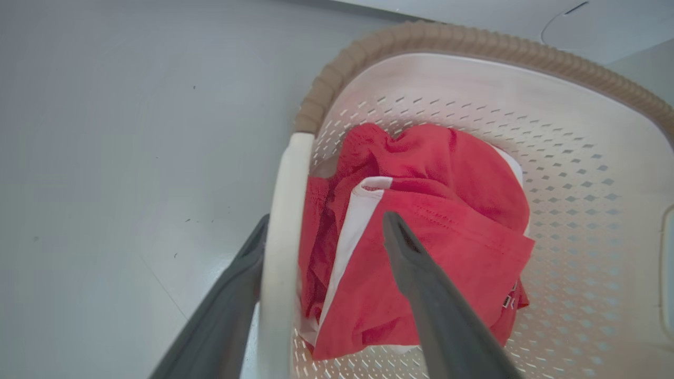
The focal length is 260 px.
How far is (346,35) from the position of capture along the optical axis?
21.8cm
